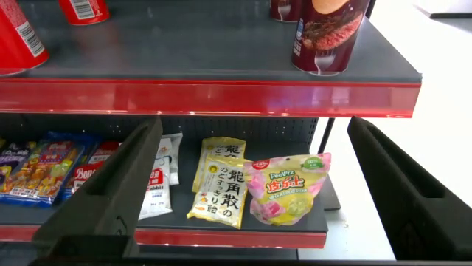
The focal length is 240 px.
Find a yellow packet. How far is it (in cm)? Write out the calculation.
Position in the image: (220, 196)
Endpoints: (213, 221), (227, 157)
Span in pixels = √((227 − 213)² + (221 − 157)²) = 66 px
True span ≈ 17.8 cm
Distance = focal length × true span / span in pixels = 240 × 17.8 / 66 = 64.7 cm
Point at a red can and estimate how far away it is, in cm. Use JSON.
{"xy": [23, 52], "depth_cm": 27.5}
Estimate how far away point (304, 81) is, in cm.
26.4
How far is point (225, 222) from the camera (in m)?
0.581
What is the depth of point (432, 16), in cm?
269.8
